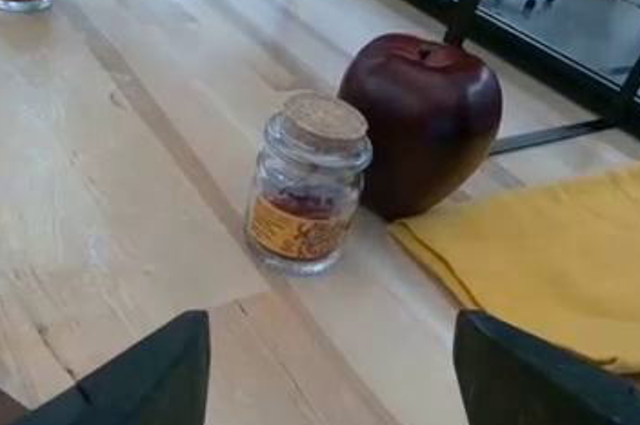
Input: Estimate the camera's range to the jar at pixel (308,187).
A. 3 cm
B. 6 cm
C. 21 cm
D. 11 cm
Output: C
